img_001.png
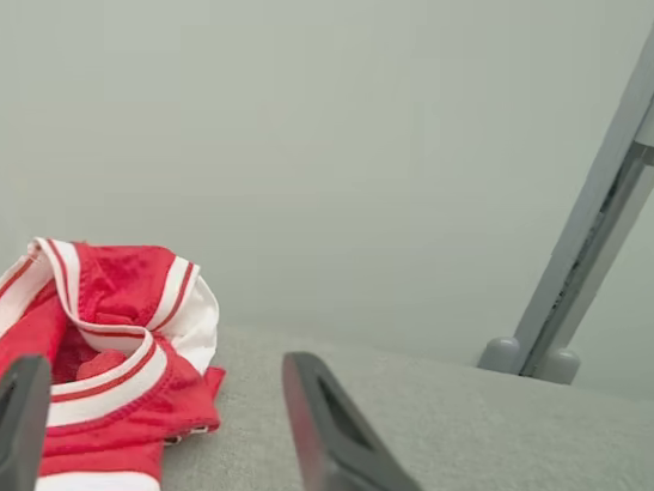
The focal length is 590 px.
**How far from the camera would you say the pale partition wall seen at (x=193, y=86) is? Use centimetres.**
67.8 cm.

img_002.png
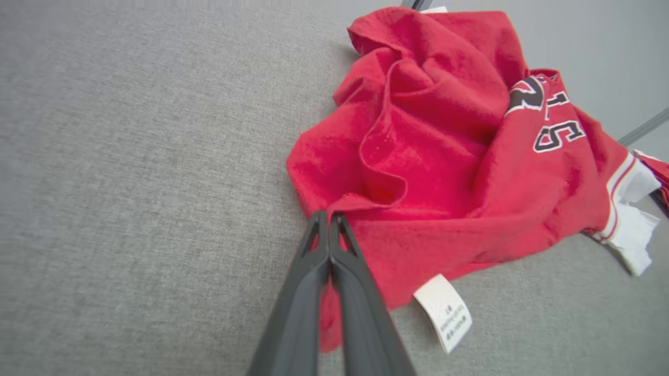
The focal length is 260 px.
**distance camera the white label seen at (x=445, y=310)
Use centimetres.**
11.3 cm.

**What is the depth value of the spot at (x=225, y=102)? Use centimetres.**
15.5 cm.

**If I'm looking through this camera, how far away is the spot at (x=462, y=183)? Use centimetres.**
15.7 cm.

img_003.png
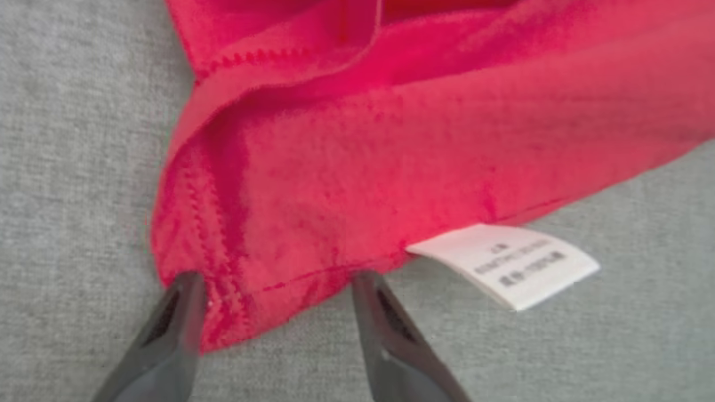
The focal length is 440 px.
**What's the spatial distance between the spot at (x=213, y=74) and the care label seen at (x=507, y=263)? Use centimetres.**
7.7 cm.

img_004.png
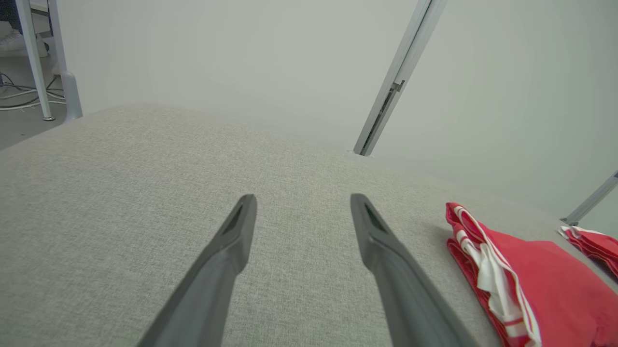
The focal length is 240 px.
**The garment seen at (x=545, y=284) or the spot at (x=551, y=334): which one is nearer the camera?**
The spot at (x=551, y=334).

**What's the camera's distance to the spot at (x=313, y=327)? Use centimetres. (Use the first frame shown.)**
78.3 cm.

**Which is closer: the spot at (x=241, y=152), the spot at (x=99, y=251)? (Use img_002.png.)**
The spot at (x=99, y=251).

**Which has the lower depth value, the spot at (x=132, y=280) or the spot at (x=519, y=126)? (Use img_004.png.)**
The spot at (x=132, y=280).

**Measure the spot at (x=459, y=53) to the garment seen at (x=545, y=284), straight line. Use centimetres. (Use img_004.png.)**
68.4 cm.

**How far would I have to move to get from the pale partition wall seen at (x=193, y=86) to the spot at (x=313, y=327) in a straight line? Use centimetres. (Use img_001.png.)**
33.5 cm.

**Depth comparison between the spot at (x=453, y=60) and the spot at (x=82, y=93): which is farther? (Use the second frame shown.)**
The spot at (x=453, y=60).

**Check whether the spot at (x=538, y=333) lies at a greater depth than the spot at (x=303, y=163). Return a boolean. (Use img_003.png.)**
True

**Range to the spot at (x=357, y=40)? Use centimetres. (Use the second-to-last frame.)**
10.8 cm.

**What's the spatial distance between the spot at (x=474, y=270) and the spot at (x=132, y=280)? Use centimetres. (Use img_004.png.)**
31.3 cm.

